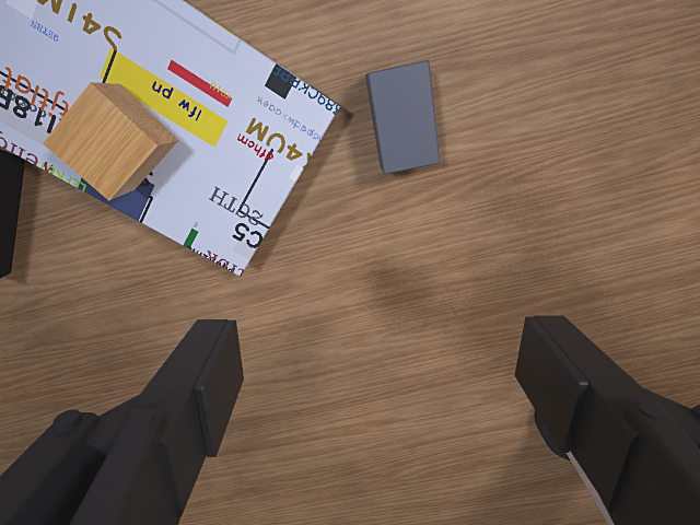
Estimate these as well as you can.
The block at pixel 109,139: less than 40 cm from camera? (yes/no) Yes.
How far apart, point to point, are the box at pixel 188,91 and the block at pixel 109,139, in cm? 5.1 cm.
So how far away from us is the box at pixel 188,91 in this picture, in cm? 23.2 cm.
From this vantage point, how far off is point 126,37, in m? 0.222 m.
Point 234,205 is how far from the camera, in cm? 25.7 cm.
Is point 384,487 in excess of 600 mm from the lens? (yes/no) No.
